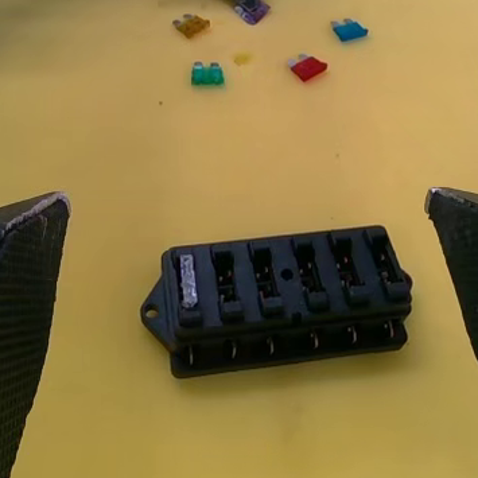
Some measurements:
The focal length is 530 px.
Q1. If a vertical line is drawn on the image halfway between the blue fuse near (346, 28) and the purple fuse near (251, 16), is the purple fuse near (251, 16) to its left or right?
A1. left

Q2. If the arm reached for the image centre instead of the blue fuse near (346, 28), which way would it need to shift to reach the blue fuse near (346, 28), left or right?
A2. right

